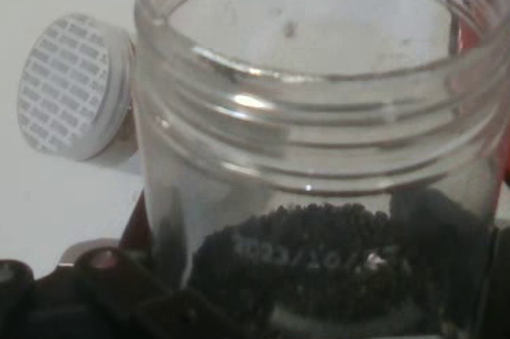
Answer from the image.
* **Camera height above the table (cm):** 32
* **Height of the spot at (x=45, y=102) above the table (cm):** 12
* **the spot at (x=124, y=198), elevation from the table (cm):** 0
